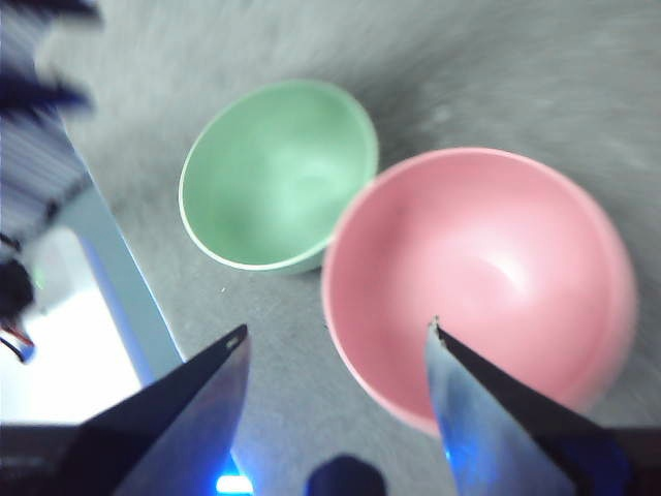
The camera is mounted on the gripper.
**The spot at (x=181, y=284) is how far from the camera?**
about 40.3 centimeters

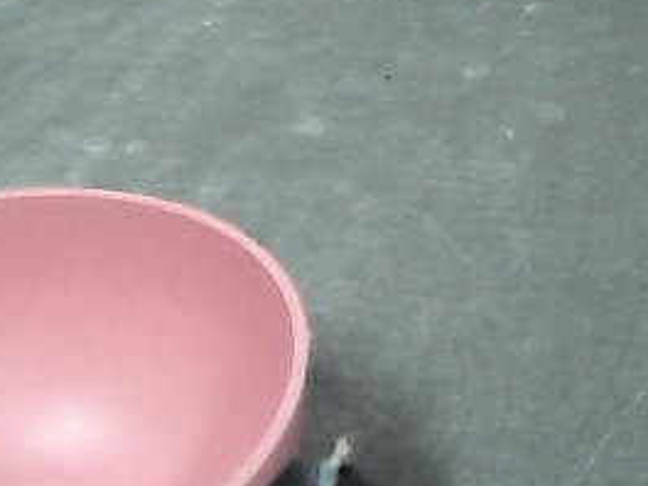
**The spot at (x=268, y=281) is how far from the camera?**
about 25.5 centimeters

